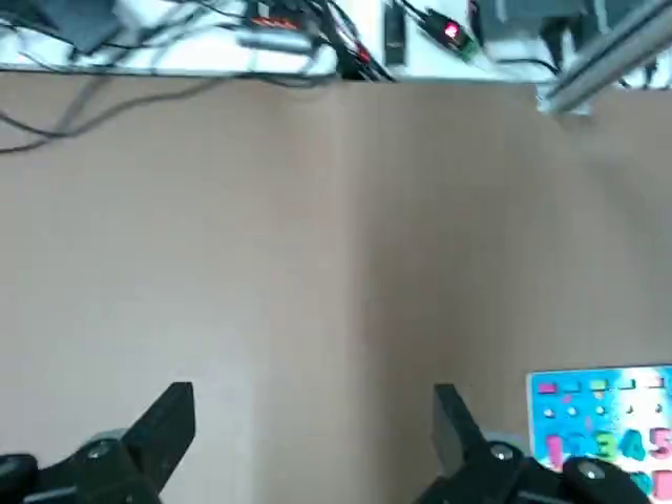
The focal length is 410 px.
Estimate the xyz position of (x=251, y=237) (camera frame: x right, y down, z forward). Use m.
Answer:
(-0.112, -0.026, 0.528)

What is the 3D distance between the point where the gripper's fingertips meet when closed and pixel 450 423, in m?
0.059

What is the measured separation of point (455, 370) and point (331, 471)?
204 millimetres

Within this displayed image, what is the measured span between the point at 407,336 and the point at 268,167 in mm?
286

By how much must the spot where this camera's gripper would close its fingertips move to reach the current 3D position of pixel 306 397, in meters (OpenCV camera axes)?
(-0.032, 0.127, 0.361)

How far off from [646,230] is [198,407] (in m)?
0.637

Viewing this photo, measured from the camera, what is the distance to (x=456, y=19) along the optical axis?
1.838ft

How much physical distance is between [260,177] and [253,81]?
13.2 cm

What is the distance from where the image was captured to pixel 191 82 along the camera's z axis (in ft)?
1.763

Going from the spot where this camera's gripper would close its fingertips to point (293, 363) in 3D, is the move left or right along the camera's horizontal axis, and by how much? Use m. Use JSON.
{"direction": "left", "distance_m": 0.048}

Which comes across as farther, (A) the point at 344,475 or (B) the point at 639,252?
(B) the point at 639,252

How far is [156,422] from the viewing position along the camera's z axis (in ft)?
0.373

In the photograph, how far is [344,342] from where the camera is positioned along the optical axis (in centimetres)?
52.3

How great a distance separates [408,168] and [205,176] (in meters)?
0.268

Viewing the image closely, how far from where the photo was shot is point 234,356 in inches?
20.37

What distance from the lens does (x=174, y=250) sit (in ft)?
1.715

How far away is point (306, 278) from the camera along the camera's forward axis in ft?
1.728

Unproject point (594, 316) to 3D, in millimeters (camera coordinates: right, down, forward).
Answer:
(343, 78, 539)

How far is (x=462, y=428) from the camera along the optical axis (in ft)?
0.351

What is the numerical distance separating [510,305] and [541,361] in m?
0.084

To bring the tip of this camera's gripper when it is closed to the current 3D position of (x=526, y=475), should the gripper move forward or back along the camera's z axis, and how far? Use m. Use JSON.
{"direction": "back", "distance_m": 0.067}

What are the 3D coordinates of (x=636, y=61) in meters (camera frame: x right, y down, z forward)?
(0.297, -0.195, 0.401)

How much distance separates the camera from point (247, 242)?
52.7cm
